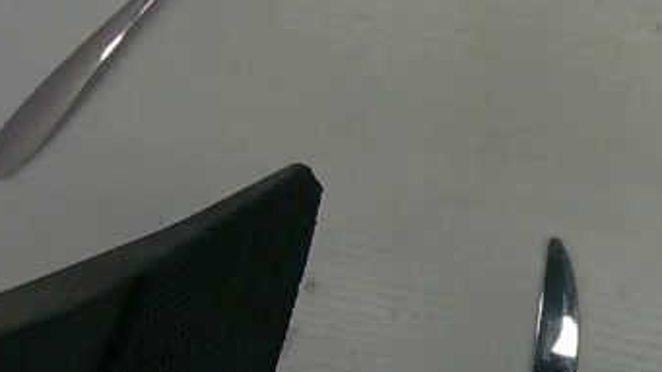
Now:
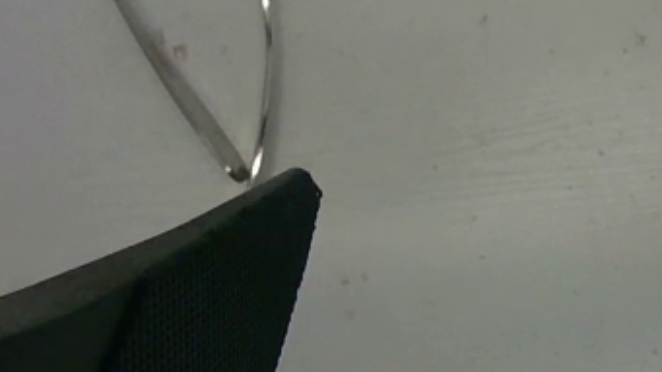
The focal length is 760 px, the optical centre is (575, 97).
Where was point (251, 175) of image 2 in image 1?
out of view
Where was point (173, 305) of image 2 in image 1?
on the gripper
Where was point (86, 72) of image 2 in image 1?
out of view
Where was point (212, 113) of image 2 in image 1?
out of view
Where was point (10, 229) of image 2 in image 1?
out of view
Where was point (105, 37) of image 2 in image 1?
out of view
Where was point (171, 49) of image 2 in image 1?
out of view
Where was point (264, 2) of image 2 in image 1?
out of view
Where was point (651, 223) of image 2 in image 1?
out of view
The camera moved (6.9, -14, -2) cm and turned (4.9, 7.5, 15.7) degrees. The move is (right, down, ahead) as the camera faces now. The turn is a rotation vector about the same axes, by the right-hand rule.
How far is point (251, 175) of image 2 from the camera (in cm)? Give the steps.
Same point in image 1: out of view, so can't triangulate
Depth ≈ 32.6 cm
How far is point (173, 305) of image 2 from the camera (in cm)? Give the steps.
Same point in image 1: it moves with the camera, so can't triangulate
Depth ≈ 9.8 cm
